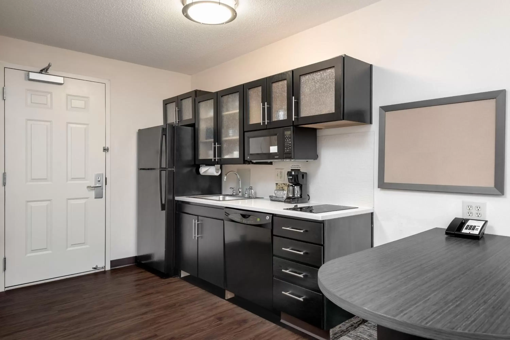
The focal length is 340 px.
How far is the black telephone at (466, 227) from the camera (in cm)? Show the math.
Opposite edges: (447, 226), (484, 230)
Real size across the line of sight ≈ 20.9 cm
Size in pixels = √((484 - 447)² + (230 - 226)²) = 37 px
Distance from the camera = focal length · real size / size in pixels = 340 · 20.9 / 37 = 192.1 cm
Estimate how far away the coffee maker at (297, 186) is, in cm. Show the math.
Opposite edges: (297, 169), (297, 203)
Real size across the line of sight ≈ 30.1 cm
Size in pixels = 203 - 169 = 34 px
Distance from the camera = focal length · real size / size in pixels = 340 · 30.1 / 34 = 301.0 cm
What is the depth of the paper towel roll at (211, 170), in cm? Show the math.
Opposite edges: (198, 170), (221, 170)
Real size across the line of sight ≈ 24.8 cm
Size in pixels = 221 - 198 = 23 px
Distance from the camera = focal length · real size / size in pixels = 340 · 24.8 / 23 = 366.6 cm
